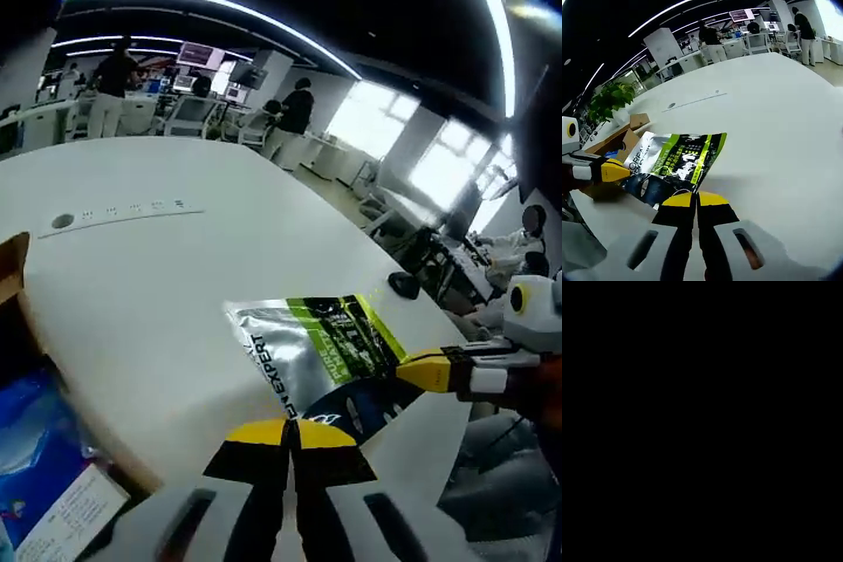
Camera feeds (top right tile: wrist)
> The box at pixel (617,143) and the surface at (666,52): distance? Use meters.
approx. 5.614 m
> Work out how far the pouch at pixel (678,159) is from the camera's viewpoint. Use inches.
approx. 6.2 in
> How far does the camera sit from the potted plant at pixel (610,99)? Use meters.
approx. 0.562 m
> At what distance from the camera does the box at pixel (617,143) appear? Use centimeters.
approx. 34.1 cm
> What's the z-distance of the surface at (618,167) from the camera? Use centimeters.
approx. 15.6 cm
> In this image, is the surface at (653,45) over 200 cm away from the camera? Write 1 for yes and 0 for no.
1
